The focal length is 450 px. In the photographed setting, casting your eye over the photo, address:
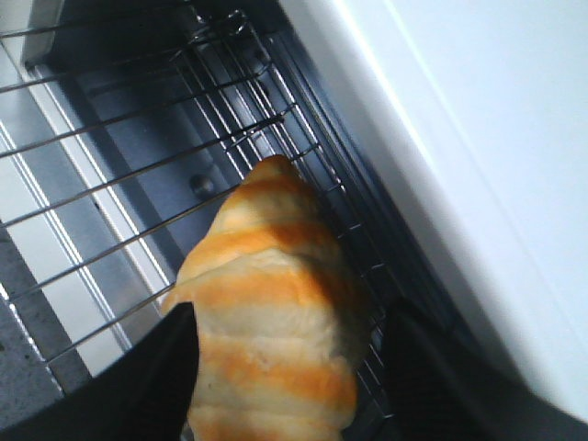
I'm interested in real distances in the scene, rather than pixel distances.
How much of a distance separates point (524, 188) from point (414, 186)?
0.034 meters

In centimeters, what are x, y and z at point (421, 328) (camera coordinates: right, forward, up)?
(2.6, 9.6, -2.5)

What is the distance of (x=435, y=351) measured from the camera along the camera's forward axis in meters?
0.087

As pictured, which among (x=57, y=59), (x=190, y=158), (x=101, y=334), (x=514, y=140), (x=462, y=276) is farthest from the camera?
(x=190, y=158)

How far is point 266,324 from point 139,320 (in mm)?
84

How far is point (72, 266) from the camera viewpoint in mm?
191

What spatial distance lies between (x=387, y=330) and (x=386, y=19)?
73mm

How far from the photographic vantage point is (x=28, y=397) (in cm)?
20.4

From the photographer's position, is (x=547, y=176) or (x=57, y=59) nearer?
(x=547, y=176)

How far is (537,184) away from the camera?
0.109m

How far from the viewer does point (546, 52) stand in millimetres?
139

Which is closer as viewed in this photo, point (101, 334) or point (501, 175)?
point (501, 175)

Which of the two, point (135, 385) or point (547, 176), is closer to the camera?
point (135, 385)

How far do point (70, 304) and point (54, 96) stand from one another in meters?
0.096

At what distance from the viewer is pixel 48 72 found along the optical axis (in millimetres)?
211

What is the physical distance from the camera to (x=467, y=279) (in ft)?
0.291

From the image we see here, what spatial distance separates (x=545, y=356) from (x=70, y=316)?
0.566ft

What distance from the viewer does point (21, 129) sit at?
0.201 m

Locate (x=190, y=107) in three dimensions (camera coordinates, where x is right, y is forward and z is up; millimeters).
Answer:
(-61, 258, 59)

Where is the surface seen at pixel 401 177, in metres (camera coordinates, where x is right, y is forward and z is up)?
(0.021, 0.088, 0.007)

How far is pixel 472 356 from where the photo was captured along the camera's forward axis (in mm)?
85

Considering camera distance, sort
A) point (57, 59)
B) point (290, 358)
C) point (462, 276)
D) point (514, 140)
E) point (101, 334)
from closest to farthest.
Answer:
point (462, 276)
point (514, 140)
point (290, 358)
point (101, 334)
point (57, 59)

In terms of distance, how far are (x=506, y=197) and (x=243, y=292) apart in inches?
3.26
